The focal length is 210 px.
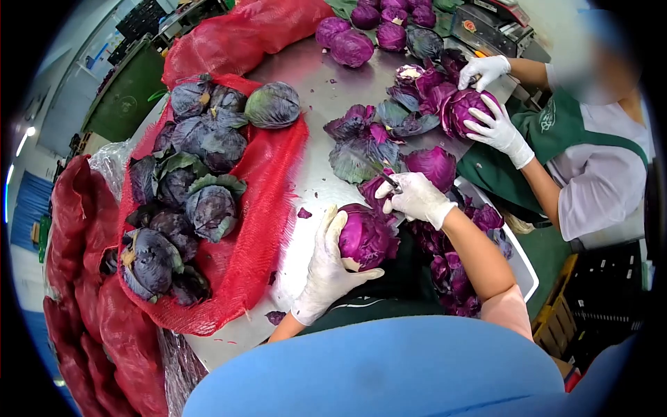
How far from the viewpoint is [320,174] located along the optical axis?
50.9cm

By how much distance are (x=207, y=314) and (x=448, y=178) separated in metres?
0.631

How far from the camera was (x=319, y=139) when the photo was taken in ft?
1.750

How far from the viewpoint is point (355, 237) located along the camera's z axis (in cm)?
34.0

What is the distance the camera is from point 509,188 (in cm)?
47.1

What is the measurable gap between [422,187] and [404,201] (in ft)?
0.132

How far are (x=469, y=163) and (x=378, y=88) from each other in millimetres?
347

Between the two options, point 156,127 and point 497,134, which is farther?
point 156,127

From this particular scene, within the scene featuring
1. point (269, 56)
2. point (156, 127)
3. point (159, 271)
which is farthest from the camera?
point (269, 56)

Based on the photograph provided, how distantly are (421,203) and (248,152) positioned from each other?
16.88 inches

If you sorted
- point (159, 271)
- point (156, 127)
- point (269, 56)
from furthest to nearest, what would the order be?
point (269, 56)
point (156, 127)
point (159, 271)

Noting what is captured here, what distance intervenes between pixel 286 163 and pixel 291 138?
7.6 centimetres

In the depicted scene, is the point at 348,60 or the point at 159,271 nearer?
the point at 159,271

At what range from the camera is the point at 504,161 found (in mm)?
455

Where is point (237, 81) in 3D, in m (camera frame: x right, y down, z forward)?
(-0.266, -0.357, 0.464)

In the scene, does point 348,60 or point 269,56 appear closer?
point 348,60

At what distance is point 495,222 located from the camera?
1.880 ft

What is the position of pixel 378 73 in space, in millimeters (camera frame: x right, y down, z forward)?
(136, -428, 554)

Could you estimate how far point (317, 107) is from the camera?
1.826ft

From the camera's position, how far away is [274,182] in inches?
18.50

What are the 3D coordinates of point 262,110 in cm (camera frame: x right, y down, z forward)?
(-17.3, -24.3, 45.2)

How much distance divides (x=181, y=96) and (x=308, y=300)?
1.929ft

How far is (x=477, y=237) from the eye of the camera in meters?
0.282
